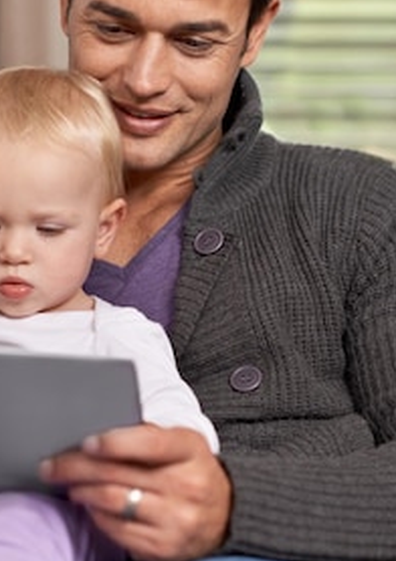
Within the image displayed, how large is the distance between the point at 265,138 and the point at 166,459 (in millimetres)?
646

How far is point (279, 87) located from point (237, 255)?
2.22m

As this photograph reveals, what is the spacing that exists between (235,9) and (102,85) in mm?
166

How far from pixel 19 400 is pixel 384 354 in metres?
0.54

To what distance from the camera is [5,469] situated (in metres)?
1.43

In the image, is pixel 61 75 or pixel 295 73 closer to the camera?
pixel 61 75

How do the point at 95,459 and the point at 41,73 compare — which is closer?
the point at 95,459

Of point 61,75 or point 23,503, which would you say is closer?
point 23,503

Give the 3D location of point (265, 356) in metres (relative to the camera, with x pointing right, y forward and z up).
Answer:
(0.07, 1.80, -0.08)

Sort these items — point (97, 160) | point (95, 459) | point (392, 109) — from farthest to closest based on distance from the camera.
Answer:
1. point (392, 109)
2. point (97, 160)
3. point (95, 459)

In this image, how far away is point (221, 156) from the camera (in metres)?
1.89

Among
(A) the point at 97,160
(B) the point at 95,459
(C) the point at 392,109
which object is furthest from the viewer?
(C) the point at 392,109

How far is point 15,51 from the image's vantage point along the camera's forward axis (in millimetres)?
3731

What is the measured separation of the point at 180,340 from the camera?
179cm

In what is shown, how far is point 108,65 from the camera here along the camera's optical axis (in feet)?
6.16

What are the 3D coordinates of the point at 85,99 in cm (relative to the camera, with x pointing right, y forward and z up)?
(-11, 167, 17)

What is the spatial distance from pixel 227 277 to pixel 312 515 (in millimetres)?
376

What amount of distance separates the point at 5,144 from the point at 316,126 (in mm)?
2479

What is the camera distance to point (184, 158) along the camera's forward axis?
1.95m

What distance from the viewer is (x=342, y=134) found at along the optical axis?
4012 millimetres

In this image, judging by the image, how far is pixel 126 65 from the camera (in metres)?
1.86

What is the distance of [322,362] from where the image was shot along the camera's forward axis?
5.93 ft

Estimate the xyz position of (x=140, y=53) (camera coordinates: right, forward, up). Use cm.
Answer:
(-6, 185, 24)
